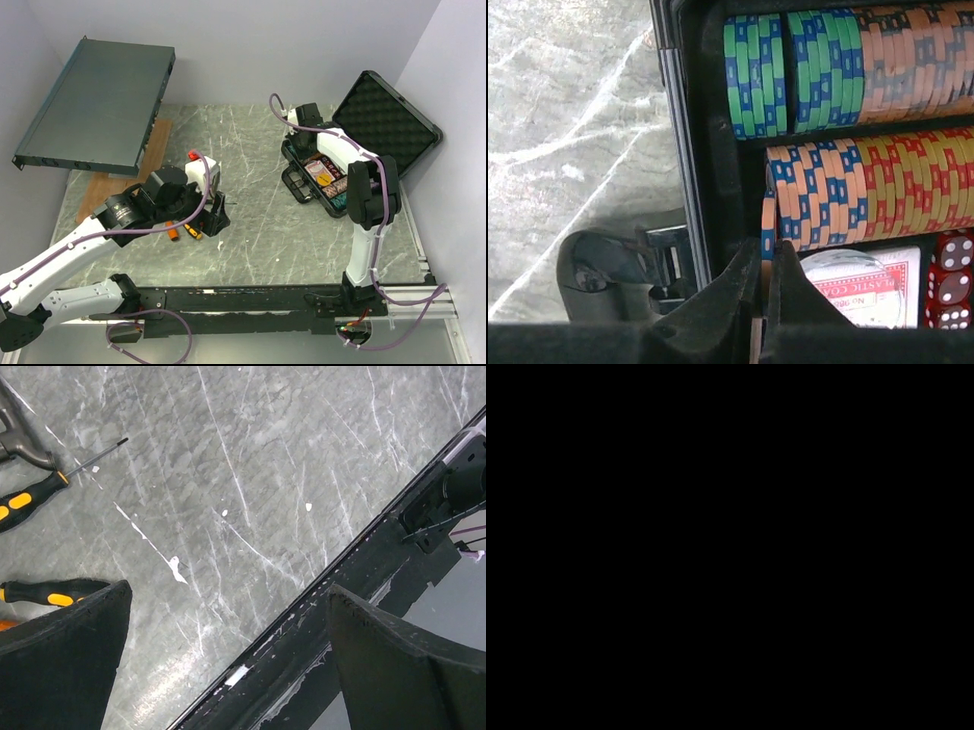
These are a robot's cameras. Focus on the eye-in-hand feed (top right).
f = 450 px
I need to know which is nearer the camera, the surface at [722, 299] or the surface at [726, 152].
the surface at [722, 299]
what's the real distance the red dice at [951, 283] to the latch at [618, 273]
about 140 millimeters
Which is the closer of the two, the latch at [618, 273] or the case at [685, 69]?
the case
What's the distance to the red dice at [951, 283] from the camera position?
about 188 millimeters
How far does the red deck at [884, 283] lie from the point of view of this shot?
about 180 millimeters
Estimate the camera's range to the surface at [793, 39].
about 135 millimeters
